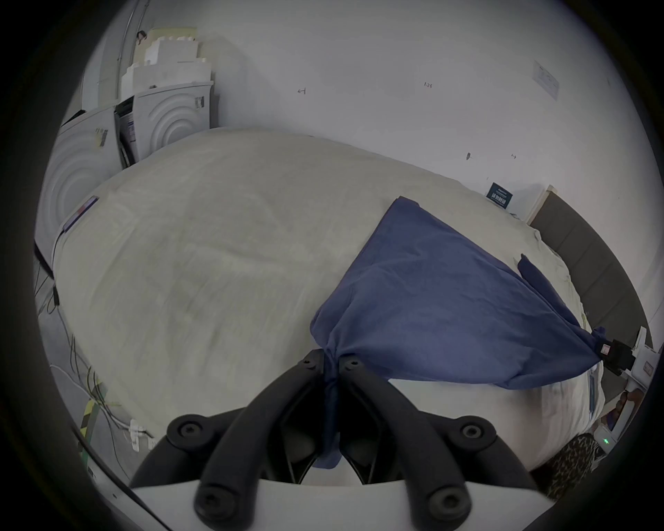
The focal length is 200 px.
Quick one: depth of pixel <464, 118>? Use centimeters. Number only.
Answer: 67.0
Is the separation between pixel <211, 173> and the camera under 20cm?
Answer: No
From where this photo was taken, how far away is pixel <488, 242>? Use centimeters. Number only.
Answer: 43.6
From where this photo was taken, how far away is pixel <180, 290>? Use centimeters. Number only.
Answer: 19.2
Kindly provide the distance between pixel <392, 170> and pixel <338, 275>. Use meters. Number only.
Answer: 0.575
